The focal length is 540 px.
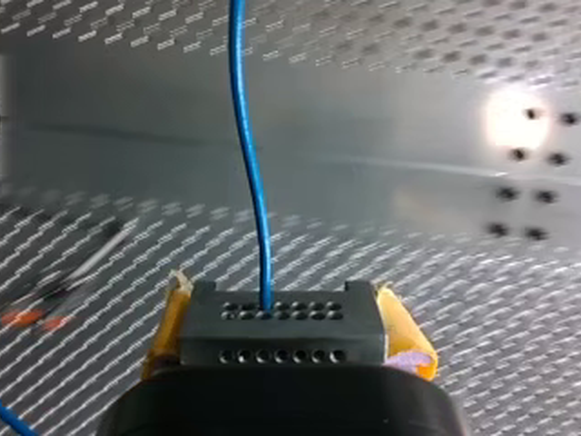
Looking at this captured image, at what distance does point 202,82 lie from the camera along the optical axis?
16.56 inches

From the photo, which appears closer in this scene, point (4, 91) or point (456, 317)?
point (4, 91)

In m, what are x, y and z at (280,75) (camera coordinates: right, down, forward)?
(-0.008, -0.108, 0.418)

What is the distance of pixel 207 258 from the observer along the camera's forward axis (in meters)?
0.458

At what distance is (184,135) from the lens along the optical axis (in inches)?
16.98

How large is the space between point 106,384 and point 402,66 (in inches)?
14.65

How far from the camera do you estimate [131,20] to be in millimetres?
410

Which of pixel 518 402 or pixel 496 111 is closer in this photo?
pixel 496 111

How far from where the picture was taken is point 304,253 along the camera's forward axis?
1.492 feet

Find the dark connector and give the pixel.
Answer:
[282, 329]

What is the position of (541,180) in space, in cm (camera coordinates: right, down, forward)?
(19.5, -2.9, 43.5)

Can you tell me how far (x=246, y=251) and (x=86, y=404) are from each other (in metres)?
0.212

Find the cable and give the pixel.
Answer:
[249,164]

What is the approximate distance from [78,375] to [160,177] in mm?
202

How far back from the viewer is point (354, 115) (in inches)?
16.72

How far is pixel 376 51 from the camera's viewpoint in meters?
0.413

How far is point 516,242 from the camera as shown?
1.471 feet

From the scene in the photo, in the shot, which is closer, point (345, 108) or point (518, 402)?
point (345, 108)

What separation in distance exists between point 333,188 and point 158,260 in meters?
0.159
